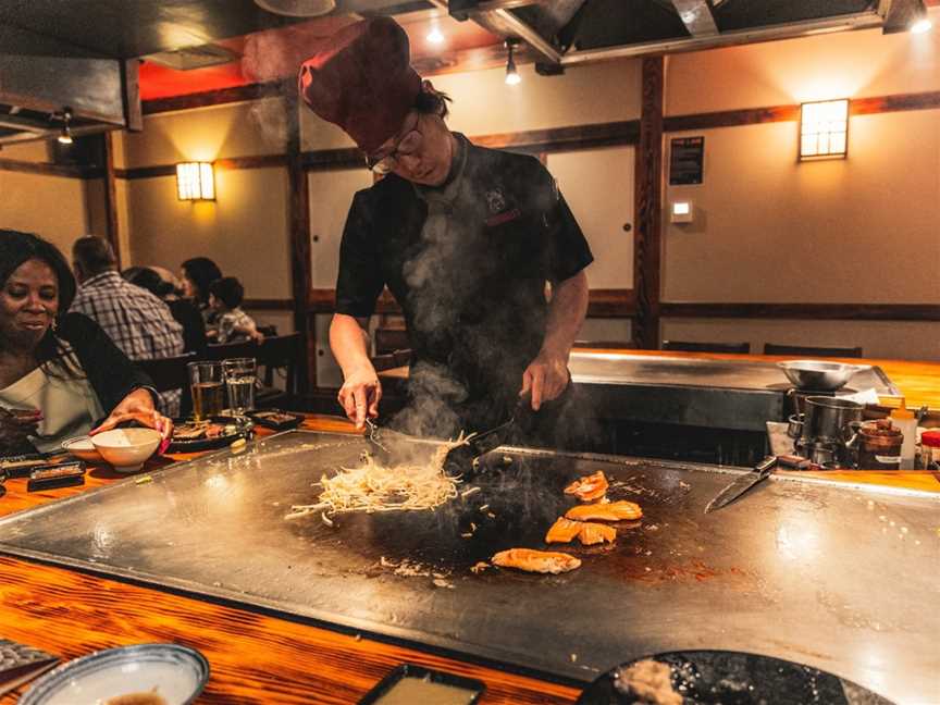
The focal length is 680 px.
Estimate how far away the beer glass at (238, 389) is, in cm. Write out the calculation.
Edge pixels: (238, 357), (243, 414)
True size: about 21.7 cm
Apparent size = sqrt((243 - 238)^2 + (414 - 357)^2) = 57 px
Distance from the camera = focal length * true size / apparent size = 680 * 21.7 / 57 = 258.9 cm
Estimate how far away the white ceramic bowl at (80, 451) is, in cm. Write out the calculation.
Edge pixels: (63, 444), (103, 461)
True size: about 13.7 cm
Apparent size = sqrt((103 - 63)^2 + (461 - 444)^2) = 43 px
Distance from the camera = focal length * true size / apparent size = 680 * 13.7 / 43 = 216.7 cm
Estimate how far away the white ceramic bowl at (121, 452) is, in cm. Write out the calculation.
Edge pixels: (91, 442), (161, 442)
True size: about 21.4 cm
Apparent size = 161 - 91 = 70 px
Distance from the camera = focal length * true size / apparent size = 680 * 21.4 / 70 = 207.9 cm
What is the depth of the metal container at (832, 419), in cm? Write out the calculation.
Edge pixels: (803, 417), (862, 417)
True size: about 20.5 cm
Apparent size = 862 - 803 = 59 px
Distance from the camera = focal length * true size / apparent size = 680 * 20.5 / 59 = 236.3 cm
